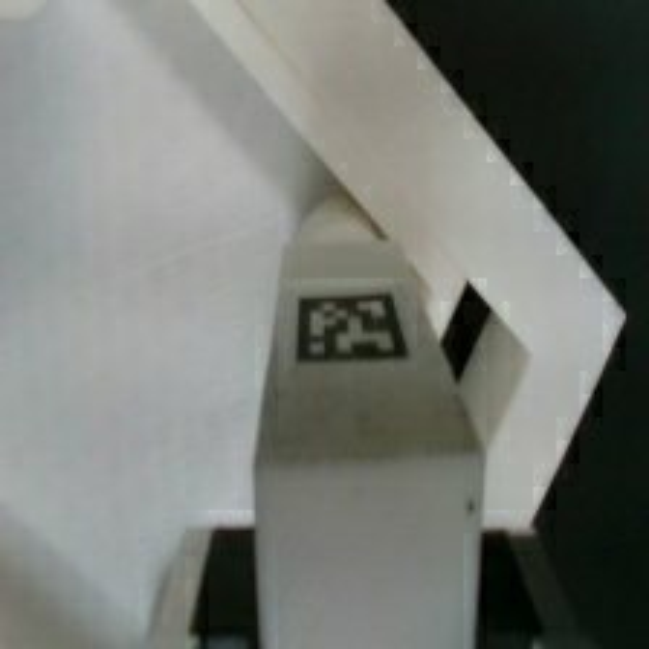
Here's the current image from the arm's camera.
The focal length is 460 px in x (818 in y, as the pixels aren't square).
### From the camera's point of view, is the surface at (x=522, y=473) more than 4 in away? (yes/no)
yes

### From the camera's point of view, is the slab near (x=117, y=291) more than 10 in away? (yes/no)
no

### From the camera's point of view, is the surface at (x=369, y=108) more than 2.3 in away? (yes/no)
yes

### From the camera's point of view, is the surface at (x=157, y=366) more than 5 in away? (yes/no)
yes

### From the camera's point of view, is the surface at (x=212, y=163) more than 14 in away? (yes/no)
no

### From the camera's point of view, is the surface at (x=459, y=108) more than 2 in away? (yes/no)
yes

